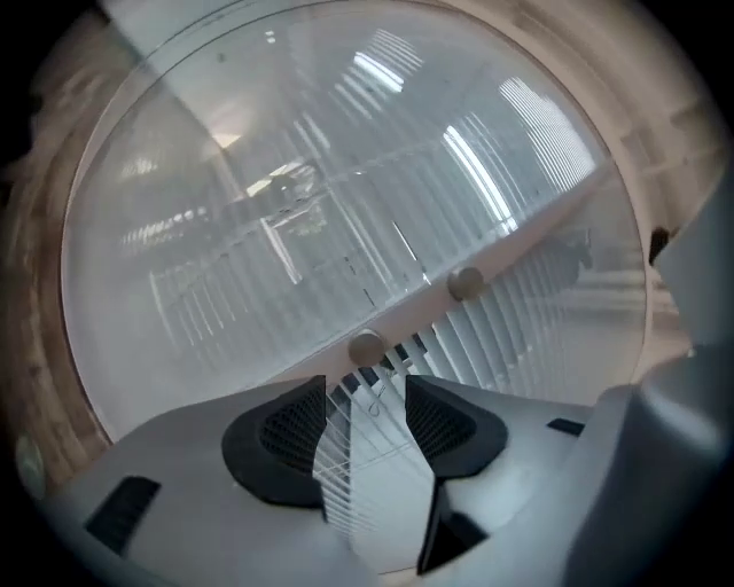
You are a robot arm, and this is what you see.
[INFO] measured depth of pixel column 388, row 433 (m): 0.193
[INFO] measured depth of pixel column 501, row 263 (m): 0.155
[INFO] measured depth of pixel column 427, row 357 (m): 0.186
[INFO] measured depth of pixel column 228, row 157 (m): 0.144
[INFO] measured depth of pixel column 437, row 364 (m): 0.190
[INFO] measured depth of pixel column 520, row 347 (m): 0.207
